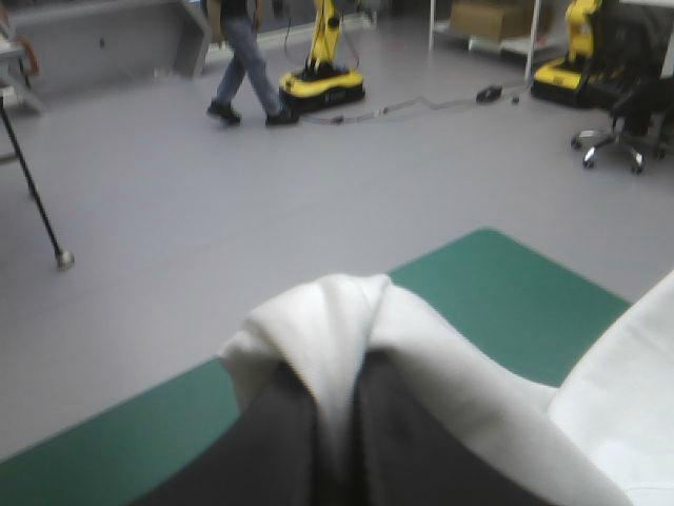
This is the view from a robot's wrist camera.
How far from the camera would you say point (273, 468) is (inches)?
2.6 in
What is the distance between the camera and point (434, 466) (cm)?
6.6 cm
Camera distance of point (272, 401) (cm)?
8.4 cm
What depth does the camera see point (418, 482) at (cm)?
6.2 cm
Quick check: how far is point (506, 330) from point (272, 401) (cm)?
85.3 cm
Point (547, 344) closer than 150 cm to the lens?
yes
